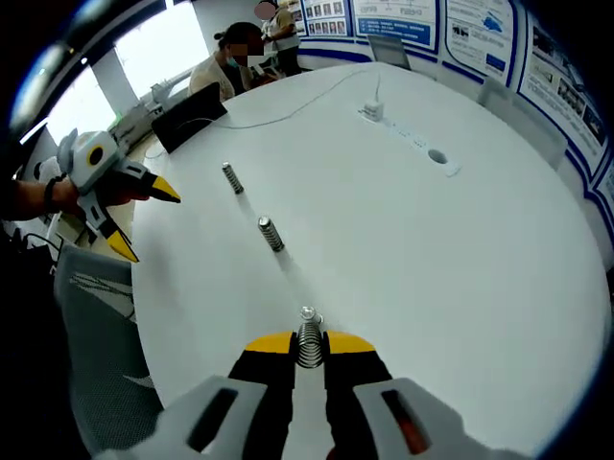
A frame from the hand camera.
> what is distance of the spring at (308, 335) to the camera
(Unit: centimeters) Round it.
11 cm.
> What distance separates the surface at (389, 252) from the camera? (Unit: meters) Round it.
0.23 m.
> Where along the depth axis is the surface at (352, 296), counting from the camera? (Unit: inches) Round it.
8 in.
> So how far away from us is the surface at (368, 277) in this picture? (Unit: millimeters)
216 mm.
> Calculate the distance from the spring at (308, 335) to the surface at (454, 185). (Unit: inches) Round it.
13 in.
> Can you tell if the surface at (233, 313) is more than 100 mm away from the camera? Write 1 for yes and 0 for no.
1
